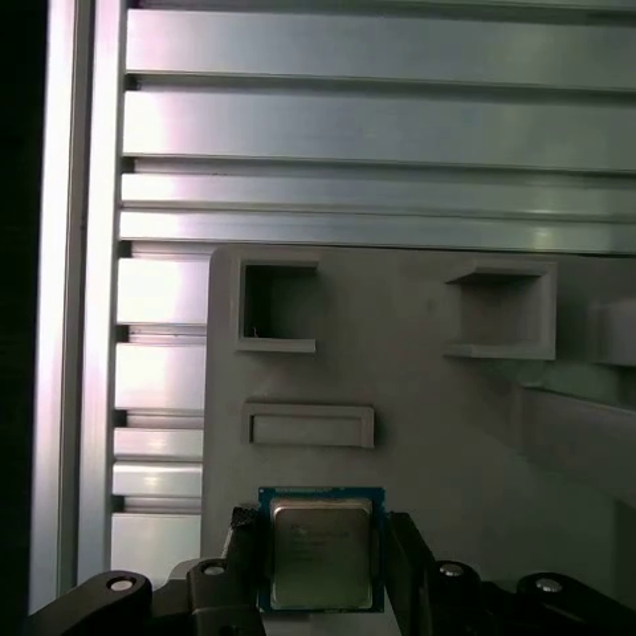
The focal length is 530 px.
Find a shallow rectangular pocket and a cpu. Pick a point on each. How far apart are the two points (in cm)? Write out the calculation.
Shallow rectangular pocket: at (312, 424), depth ≈ 23.0 cm
Cpu: at (321, 554), depth ≈ 14.8 cm
Gap in the image plane ≈ 2.1 cm
Depth gap = 23.0 - 14.8 = 8.2 cm
Total distance = sqrt(gap in the image plane^2 + depth gap^2) = sqrt(2.1^2 + 8.2^2) = 8.5 cm
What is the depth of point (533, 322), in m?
0.21
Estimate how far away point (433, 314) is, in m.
0.24
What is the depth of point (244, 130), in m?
0.25
